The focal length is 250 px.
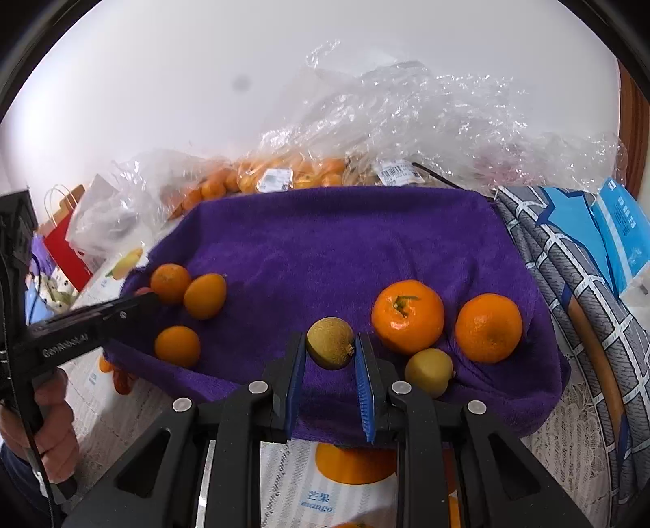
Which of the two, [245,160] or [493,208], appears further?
[245,160]

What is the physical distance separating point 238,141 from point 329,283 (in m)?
0.352

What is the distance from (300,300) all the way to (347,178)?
0.174 meters

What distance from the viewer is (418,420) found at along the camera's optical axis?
6.1cm

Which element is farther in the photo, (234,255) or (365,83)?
(365,83)

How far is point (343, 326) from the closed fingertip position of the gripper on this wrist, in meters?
0.017

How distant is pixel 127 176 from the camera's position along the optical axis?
229 mm

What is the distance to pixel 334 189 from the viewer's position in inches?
9.60

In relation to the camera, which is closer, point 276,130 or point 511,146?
point 511,146

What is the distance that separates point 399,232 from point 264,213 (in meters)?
0.146

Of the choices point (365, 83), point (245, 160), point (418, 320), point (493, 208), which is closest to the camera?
point (418, 320)

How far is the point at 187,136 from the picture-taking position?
0.393 meters

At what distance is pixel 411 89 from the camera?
0.261 metres

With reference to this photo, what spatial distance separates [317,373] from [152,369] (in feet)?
0.356

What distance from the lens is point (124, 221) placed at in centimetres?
27.3

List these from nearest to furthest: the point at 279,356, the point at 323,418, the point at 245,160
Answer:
1. the point at 323,418
2. the point at 279,356
3. the point at 245,160

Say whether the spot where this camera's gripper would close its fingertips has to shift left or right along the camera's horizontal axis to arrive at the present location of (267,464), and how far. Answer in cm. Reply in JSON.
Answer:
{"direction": "left", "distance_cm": 3.6}

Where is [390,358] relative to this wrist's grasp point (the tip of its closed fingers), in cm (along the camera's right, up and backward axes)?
(3.5, -1.2, -1.1)

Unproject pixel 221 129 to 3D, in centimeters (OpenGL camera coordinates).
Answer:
(-20.1, 27.5, -37.5)

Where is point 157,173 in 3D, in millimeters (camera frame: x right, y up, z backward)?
(-232, 140, -258)

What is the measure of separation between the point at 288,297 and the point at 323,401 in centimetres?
10.0

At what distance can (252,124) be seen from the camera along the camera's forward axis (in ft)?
1.180

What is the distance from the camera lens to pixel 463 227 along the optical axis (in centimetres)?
20.5

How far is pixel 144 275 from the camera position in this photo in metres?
0.197

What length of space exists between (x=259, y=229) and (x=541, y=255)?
0.276 meters

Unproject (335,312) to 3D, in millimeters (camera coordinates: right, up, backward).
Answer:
(4, -25, -174)

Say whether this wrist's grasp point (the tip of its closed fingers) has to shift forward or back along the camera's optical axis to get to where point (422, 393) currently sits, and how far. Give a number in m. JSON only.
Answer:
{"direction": "back", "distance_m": 0.056}
